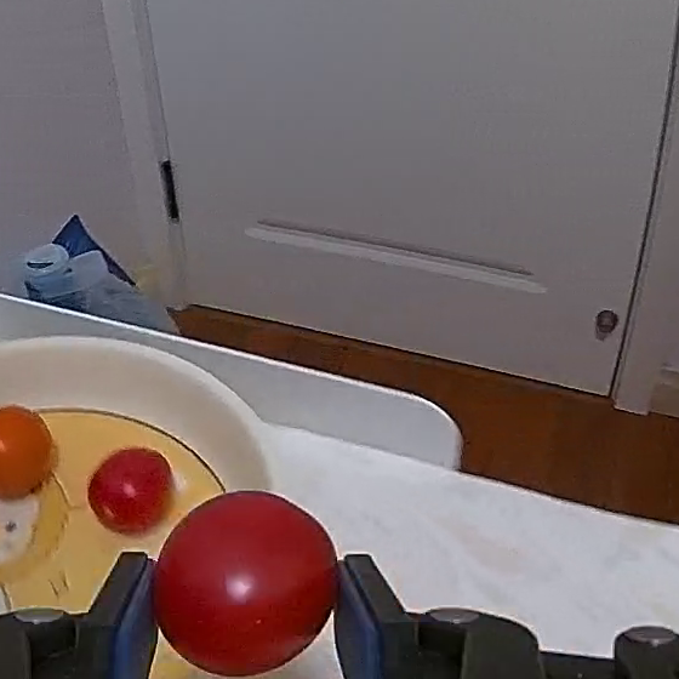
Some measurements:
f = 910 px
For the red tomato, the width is 0.030 metres.
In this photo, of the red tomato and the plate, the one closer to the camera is the red tomato.
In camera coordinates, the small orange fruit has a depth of 0.342 metres.
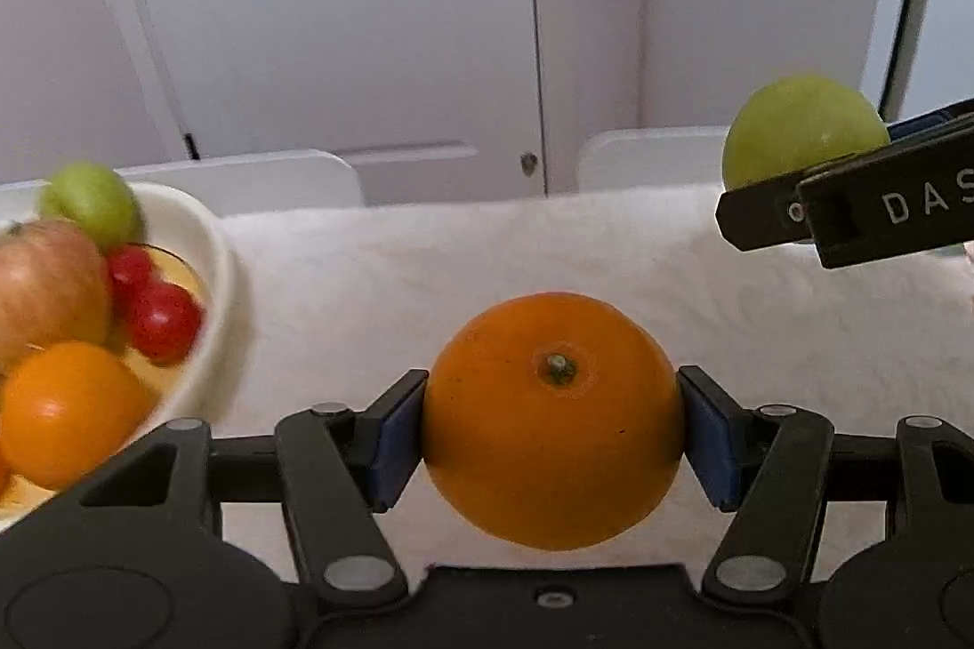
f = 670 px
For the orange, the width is 0.051 metres.
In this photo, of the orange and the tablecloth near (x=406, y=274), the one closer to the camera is the orange.
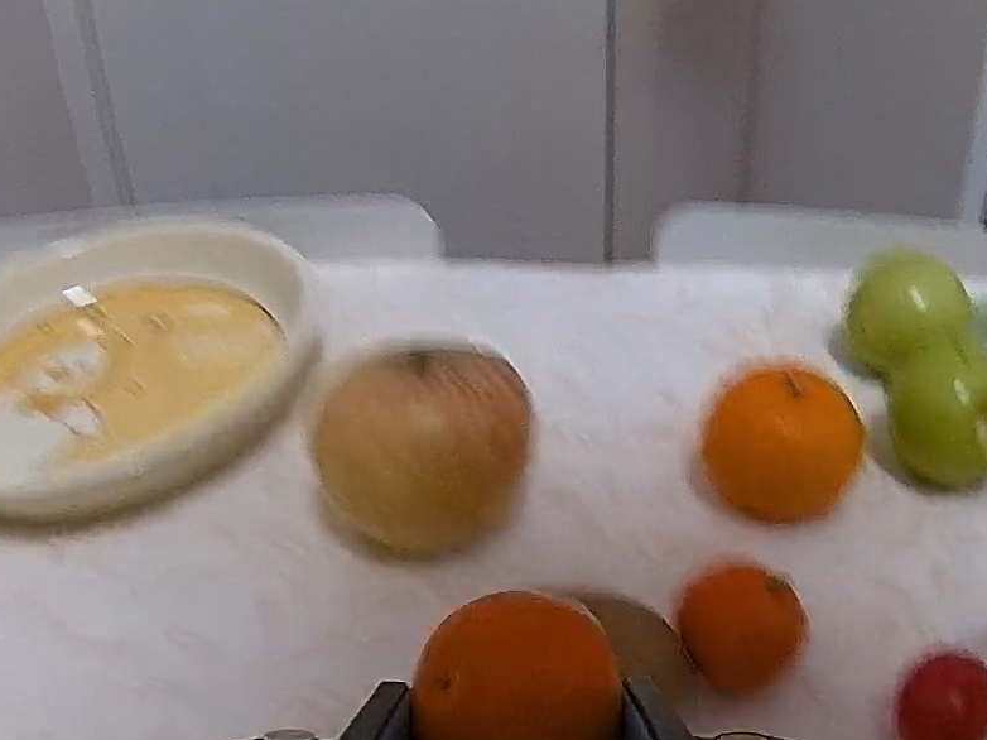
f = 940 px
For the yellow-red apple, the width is 0.067 metres.
